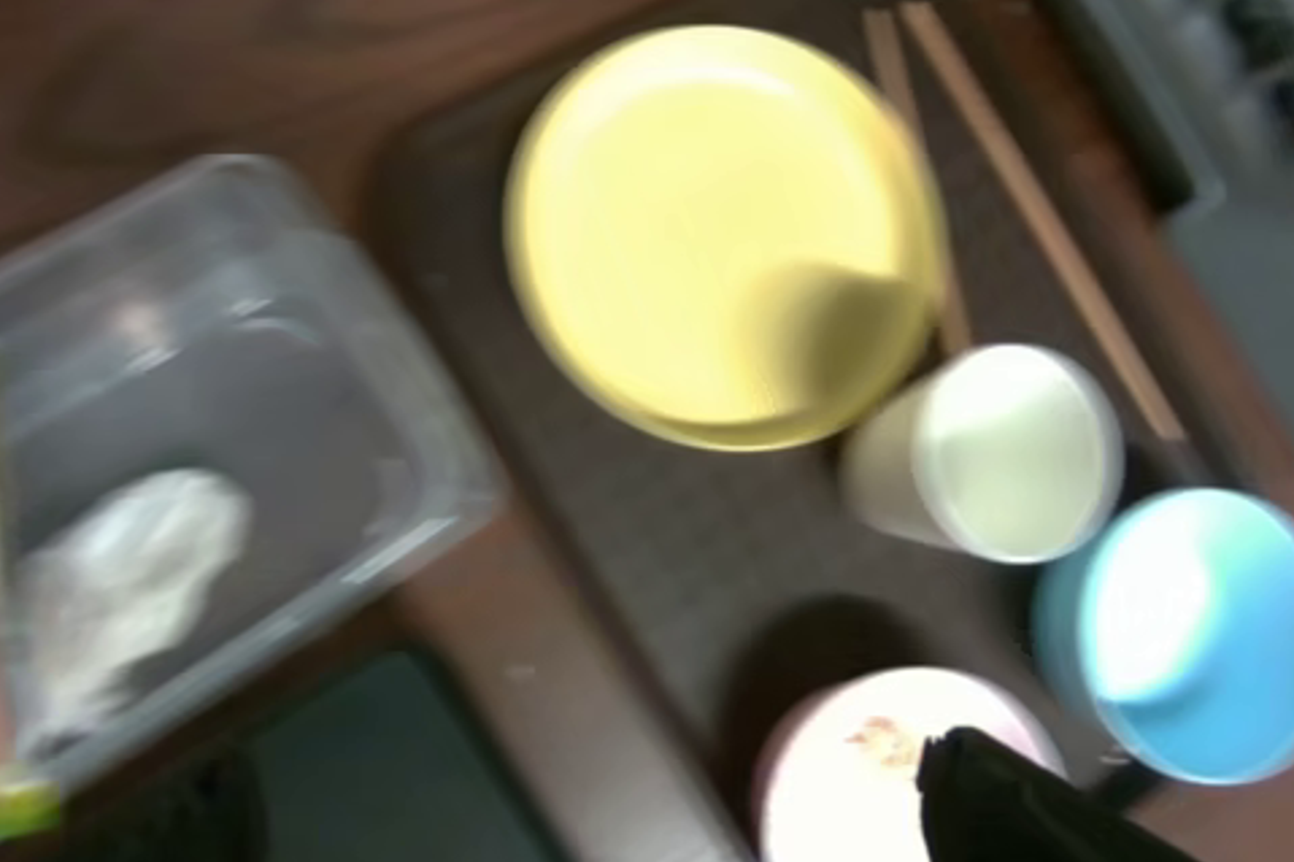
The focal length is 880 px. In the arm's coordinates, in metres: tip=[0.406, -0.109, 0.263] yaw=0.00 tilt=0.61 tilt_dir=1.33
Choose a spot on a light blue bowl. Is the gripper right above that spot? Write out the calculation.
Light blue bowl: pixel (1192, 641)
Going straight down, the gripper lands at: (473, 636)
Offset right in the picture ≈ 0.325 m
Offset up in the picture ≈ -0.002 m
Picture right, in the arm's axes = (cos(yaw), sin(yaw)) = (cos(0.00), sin(0.00)) = (1.000, 0.000)
Picture up, in the arm's axes = (-sin(yaw), cos(yaw)) = (0.000, 1.000)
Move = offset right · picture right + offset up · picture up = 0.325 · (1.000, 0.000) + (-0.002) · (0.000, 1.000) = (0.325, -0.002) m
Goal = tip + move = (0.406, -0.109) + (0.325, -0.002) = (0.731, -0.111) m
Distance to move = √(0.325² + (-0.002)²) = 0.325 m
Lined up (within 0.02 m)? 0.325 ≥ 0.02, so no
